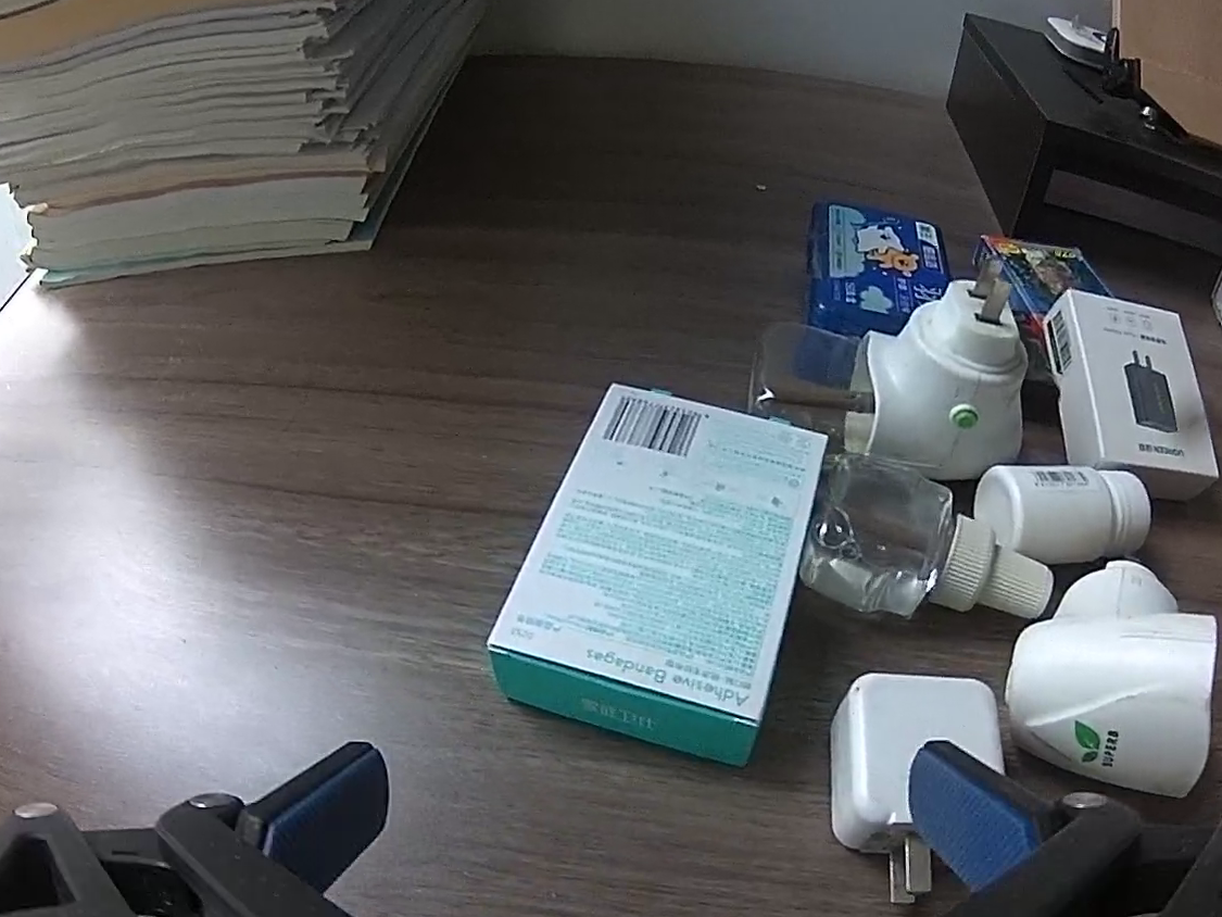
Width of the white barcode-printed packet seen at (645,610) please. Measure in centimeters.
6.9
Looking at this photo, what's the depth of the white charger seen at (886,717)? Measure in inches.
7.5
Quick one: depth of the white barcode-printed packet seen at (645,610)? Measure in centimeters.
20.3
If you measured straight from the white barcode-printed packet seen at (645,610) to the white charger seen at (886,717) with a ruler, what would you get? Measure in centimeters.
6.6
